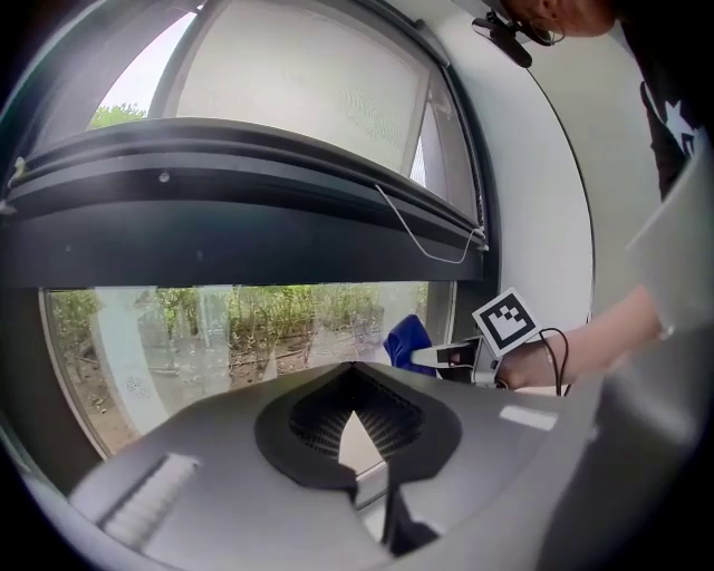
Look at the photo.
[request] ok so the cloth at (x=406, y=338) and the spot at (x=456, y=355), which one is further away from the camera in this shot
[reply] The cloth at (x=406, y=338).
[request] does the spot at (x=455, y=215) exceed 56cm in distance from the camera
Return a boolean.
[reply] False
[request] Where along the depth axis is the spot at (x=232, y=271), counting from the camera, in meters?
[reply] 0.112m.
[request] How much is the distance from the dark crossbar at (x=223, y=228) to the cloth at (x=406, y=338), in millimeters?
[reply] 273mm.
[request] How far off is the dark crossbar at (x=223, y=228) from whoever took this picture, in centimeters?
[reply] 10.5cm.
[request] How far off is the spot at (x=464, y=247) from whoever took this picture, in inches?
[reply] 11.9in.
